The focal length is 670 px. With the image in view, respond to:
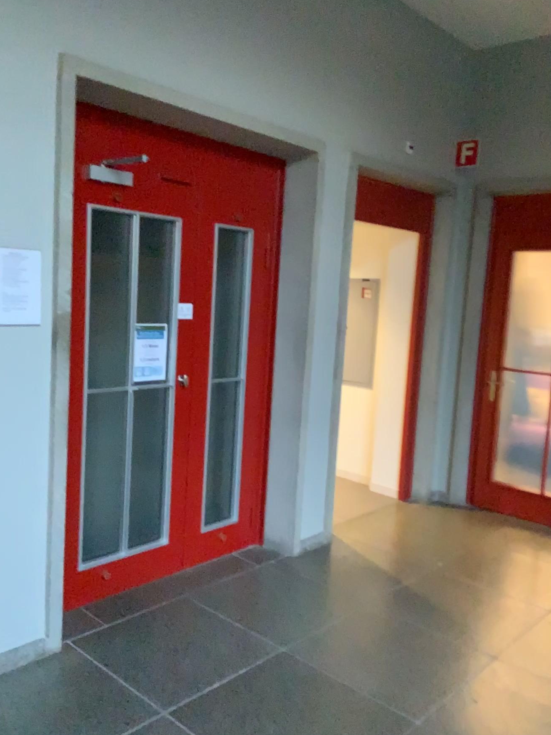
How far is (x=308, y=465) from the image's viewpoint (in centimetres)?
416

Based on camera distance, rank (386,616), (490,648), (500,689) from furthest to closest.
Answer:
(386,616), (490,648), (500,689)

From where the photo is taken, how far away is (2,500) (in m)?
2.63

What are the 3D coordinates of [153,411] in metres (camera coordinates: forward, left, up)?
(3.45, 0.63, -0.23)

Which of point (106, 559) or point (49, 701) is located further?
point (106, 559)

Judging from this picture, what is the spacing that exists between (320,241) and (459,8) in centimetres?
175

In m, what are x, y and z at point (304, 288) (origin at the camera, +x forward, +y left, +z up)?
(4.01, -0.18, 0.47)

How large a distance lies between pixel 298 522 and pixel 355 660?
4.13 feet

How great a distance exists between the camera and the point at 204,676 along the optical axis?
2.79 metres

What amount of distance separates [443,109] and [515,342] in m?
1.78

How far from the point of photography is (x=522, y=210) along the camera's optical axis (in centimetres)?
493

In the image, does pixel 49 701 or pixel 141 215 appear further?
pixel 141 215

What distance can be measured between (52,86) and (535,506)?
4.13m

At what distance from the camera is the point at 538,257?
15.8 feet

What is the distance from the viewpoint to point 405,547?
441cm

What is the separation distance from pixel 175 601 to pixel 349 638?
0.91 metres

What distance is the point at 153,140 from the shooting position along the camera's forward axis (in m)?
3.25

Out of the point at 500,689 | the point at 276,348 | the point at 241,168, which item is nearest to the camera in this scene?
the point at 500,689

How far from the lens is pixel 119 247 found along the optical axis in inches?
125

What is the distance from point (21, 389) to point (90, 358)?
54 centimetres

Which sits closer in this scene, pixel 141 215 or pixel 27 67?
pixel 27 67

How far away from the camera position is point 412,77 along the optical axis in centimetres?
442

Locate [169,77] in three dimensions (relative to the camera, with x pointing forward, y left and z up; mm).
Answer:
(2970, 475, 1297)
